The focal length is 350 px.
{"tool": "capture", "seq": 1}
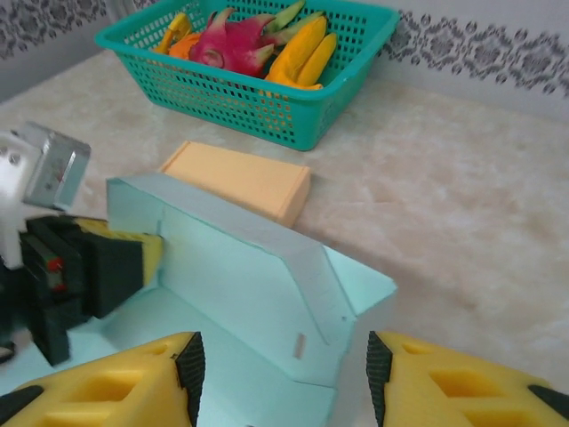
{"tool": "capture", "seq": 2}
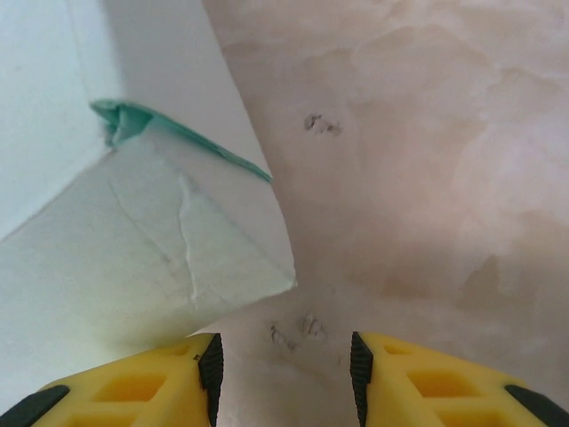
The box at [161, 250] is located 47 mm from the end effector's fingertips.
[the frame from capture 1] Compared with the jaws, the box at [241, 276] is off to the left.
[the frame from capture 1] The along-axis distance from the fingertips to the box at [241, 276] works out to 127 mm.
